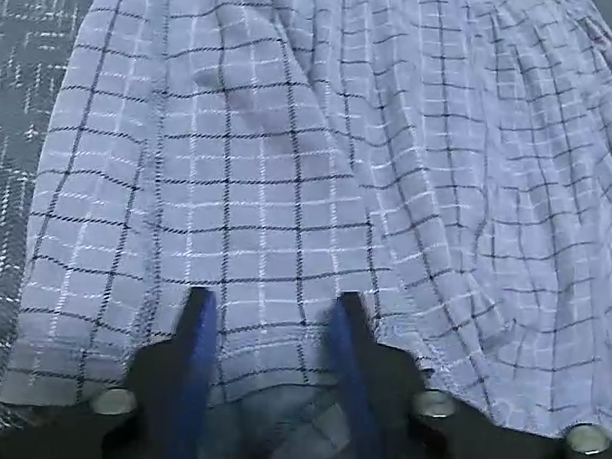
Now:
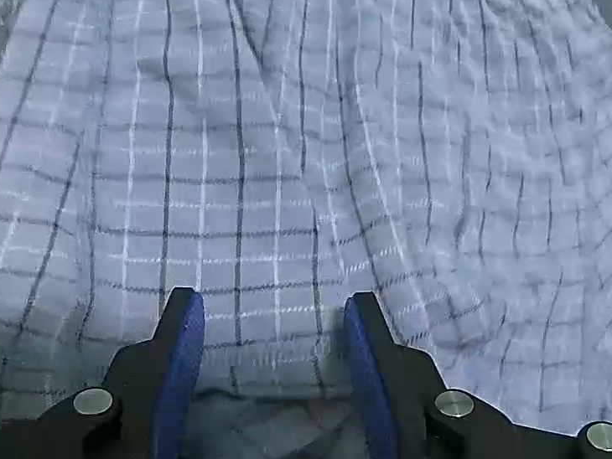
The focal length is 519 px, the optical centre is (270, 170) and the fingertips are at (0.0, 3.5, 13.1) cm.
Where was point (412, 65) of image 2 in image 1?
[436, 77]
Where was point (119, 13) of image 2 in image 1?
[174, 30]
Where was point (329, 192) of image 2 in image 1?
[378, 190]
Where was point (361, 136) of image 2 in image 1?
[408, 140]
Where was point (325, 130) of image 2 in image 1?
[370, 135]
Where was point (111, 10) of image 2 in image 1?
[166, 27]
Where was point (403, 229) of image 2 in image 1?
[444, 226]
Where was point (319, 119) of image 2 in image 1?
[364, 125]
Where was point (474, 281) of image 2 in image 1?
[489, 282]
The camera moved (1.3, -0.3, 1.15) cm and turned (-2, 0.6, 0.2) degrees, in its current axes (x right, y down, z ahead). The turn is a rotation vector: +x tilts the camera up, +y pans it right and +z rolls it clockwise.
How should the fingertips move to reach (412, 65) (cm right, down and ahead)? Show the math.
Same point in image 1: (436, 77)
Lens distortion: too large to triangulate
Depth by eye ≈ 17.5 cm
Right of the camera ≈ 5.0 cm
Down from the camera ≈ -3.7 cm
From the fingertips = (right, down, depth) − fingertips = (5.0, -3.7, 17.5) − (0.0, 3.5, 13.1) = (5.0, -7.2, 4.4) cm
Is that point where the fingertips would close? no
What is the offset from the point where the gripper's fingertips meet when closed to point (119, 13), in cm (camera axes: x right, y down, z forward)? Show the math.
Same point in image 1: (174, 30)
Lens distortion: too large to triangulate
Depth by eye ≈ 14.8 cm
Right of the camera ≈ -4.6 cm
Down from the camera ≈ -4.8 cm
From the fingertips = (right, down, depth) − fingertips = (-4.6, -4.8, 14.8) − (0.0, 3.5, 13.1) = (-4.6, -8.3, 1.7) cm
Is that point where the fingertips would close? no
